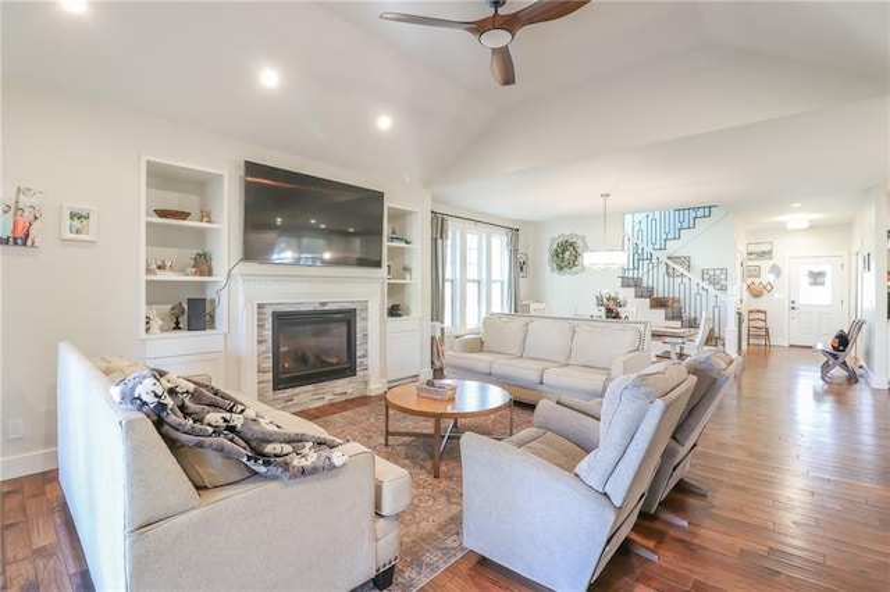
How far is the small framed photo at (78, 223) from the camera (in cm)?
312.3
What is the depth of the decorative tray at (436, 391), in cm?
326.4
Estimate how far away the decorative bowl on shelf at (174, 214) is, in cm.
366.4
